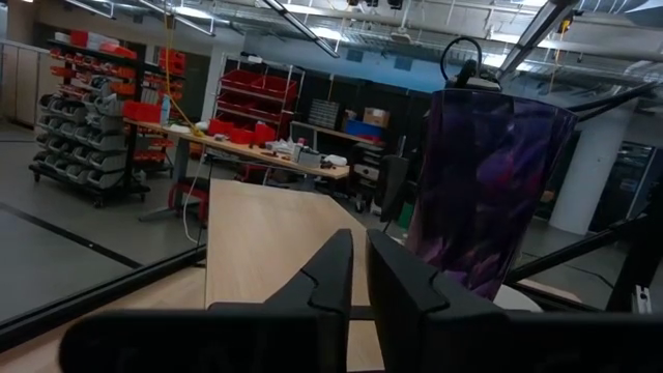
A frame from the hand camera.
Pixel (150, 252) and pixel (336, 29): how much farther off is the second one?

237 centimetres.

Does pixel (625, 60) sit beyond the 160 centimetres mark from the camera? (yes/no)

Yes.

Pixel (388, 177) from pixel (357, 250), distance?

9 centimetres.

